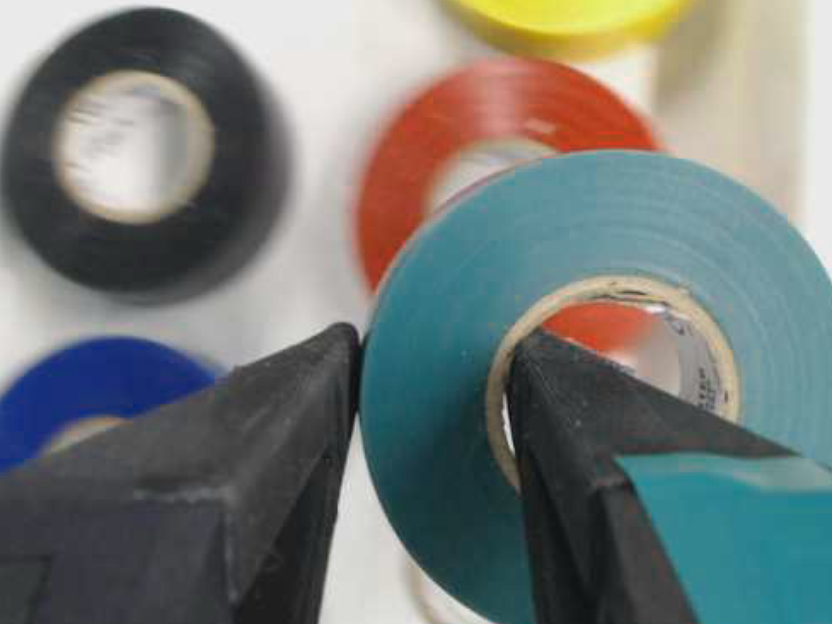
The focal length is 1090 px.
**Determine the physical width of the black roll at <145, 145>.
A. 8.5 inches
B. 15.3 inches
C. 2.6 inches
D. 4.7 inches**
C

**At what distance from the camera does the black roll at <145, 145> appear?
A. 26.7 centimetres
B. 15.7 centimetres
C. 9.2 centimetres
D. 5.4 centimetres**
A

